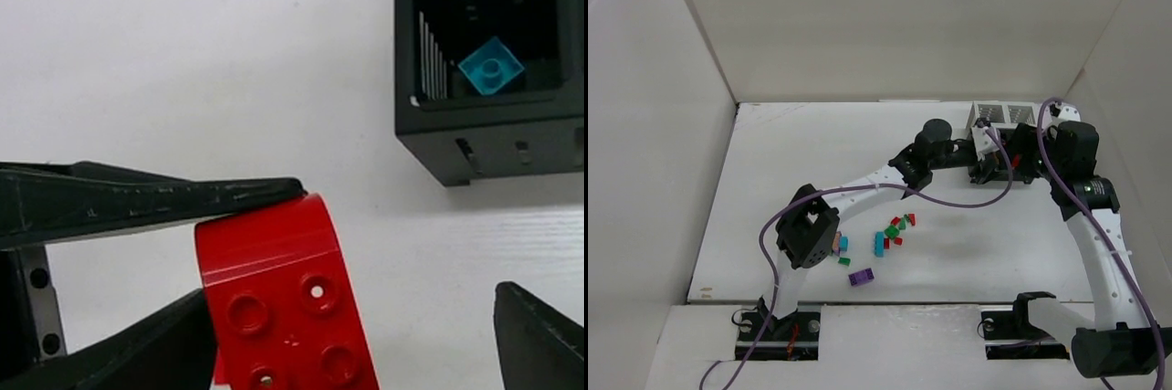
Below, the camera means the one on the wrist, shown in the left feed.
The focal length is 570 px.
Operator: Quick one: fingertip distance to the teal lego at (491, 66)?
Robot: approximately 10.8 in
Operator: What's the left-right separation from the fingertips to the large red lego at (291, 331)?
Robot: left: 0.5 in
